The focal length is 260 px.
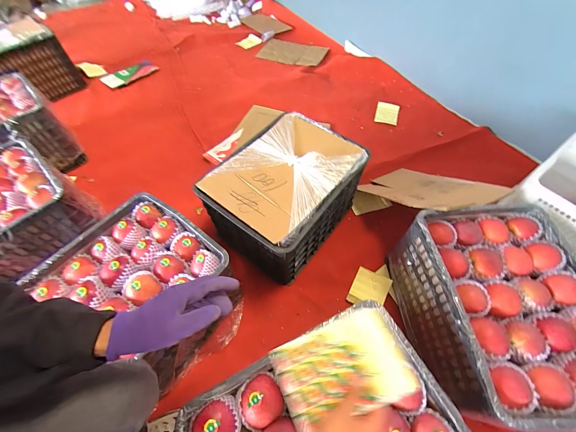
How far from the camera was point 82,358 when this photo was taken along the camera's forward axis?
299 mm

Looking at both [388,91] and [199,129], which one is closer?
[199,129]

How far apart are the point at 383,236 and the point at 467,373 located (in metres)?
0.512

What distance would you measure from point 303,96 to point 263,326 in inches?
51.47

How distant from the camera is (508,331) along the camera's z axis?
1.974ft

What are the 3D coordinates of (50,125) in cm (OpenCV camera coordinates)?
(-97.1, -36.9, 105.3)

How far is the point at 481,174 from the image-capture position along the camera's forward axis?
54.03 inches

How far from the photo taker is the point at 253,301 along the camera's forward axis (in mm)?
900

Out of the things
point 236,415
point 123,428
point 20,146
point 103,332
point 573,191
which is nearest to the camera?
point 103,332

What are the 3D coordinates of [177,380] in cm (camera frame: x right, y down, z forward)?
(-32.6, 48.8, 76.0)

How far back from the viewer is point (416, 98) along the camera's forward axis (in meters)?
1.509

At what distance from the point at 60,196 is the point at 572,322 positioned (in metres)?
1.401

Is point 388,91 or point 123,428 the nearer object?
point 123,428

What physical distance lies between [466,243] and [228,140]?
105.7 cm

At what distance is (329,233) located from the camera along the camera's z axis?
3.401ft

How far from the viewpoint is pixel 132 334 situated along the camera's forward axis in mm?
320

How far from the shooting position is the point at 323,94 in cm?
150.0

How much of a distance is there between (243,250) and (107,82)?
1.439 meters

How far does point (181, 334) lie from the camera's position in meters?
0.326

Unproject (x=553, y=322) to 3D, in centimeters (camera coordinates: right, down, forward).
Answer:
(63.0, 25.3, 61.1)

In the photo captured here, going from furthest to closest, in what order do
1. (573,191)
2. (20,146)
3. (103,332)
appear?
(573,191)
(20,146)
(103,332)

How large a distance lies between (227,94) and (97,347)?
147.9 centimetres
